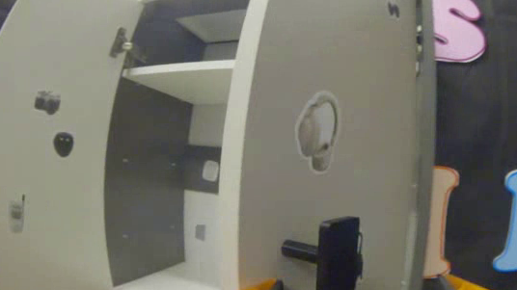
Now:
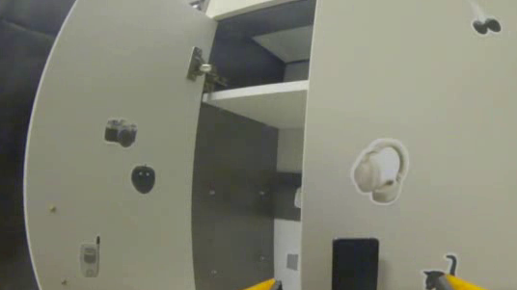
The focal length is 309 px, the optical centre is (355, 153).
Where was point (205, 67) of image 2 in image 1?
[127, 46]
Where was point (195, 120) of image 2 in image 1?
[113, 93]
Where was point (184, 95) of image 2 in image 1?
[106, 70]
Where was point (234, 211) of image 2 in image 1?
[147, 180]
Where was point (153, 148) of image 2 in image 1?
[74, 118]
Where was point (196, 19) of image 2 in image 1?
[125, 2]
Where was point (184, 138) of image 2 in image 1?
[103, 109]
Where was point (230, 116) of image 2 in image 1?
[146, 90]
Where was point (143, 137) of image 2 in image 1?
[65, 106]
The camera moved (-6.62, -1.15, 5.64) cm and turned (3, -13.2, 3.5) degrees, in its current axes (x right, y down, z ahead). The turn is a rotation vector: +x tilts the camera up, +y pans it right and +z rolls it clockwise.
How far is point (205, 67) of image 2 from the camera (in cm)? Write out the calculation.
In image 1: (127, 46)
Lens distortion: too large to triangulate
Depth by eye ≈ 43.8 cm
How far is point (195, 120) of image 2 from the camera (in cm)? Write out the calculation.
In image 1: (113, 93)
Lens distortion: too large to triangulate
Depth by eye ≈ 43.7 cm
